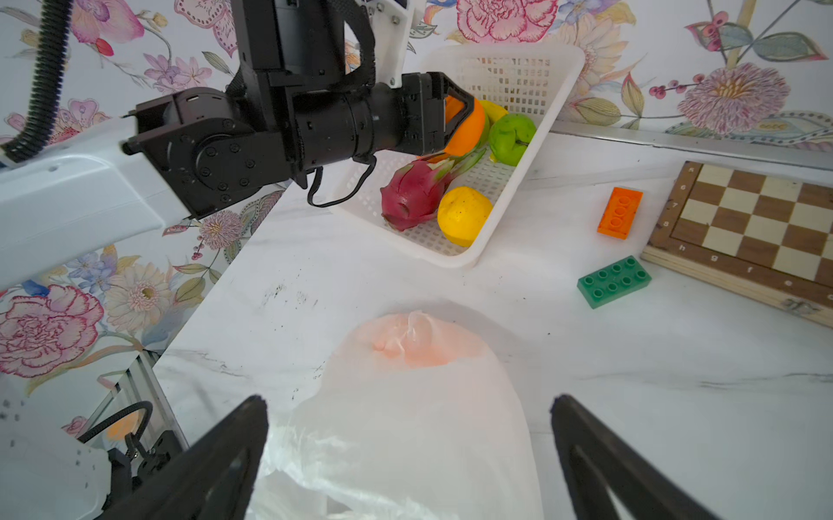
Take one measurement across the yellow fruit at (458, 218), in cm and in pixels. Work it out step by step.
Actual span: about 7.0 cm
Edges: (447, 238), (475, 190)
Span in the image = sqrt((475 - 447)^2 + (238 - 190)^2) = 56 px
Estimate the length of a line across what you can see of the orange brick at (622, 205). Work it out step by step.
Actual span: about 6.7 cm
Edges: (611, 236), (628, 189)
Span in the image = sqrt((628 - 611)^2 + (236 - 189)^2) = 50 px
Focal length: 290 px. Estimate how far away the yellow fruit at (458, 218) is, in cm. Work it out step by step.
Depth = focal length * actual span / span in the image = 290 * 7.0 / 56 = 36.2 cm
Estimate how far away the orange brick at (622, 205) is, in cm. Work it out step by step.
Depth = focal length * actual span / span in the image = 290 * 6.7 / 50 = 38.9 cm
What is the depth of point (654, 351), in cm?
30.3
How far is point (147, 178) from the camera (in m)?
0.173
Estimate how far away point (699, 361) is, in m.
0.287
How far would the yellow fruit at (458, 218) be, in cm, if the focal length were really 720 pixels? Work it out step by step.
Depth = focal length * actual span / span in the image = 720 * 7.0 / 56 = 90.0 cm
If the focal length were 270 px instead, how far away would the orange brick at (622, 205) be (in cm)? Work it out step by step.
Depth = focal length * actual span / span in the image = 270 * 6.7 / 50 = 36.2 cm
